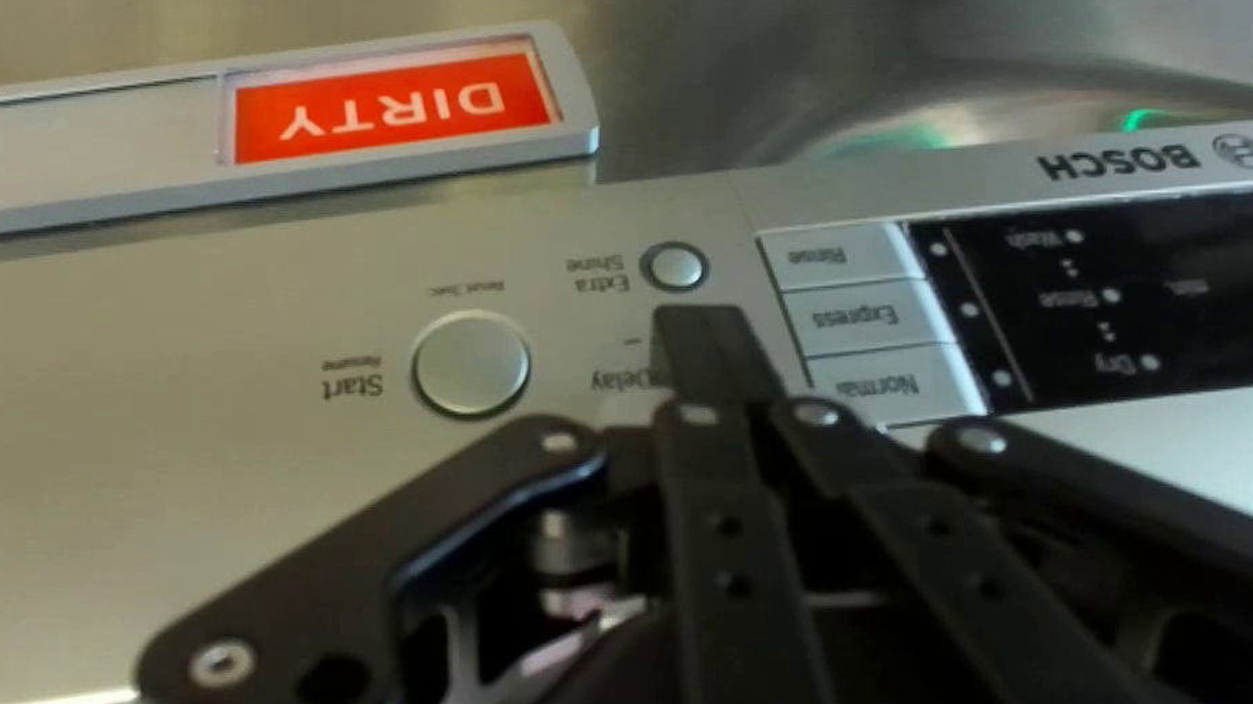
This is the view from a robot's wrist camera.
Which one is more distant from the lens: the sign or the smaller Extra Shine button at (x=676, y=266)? The sign
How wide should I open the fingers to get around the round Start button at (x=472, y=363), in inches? 0.8 in
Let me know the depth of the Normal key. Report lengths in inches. 7.0 in
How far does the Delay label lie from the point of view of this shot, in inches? 7.1 in
